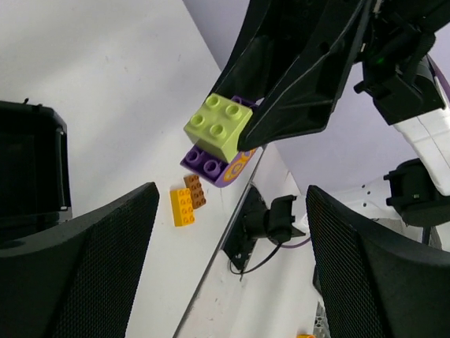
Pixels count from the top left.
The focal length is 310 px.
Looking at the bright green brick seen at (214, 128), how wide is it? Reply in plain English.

Edge to edge, the bright green brick seen at (214, 128) spans 0.03 meters.

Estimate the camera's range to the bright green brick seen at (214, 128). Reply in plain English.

The bright green brick seen at (214, 128) lies at roughly 0.18 meters from the camera.

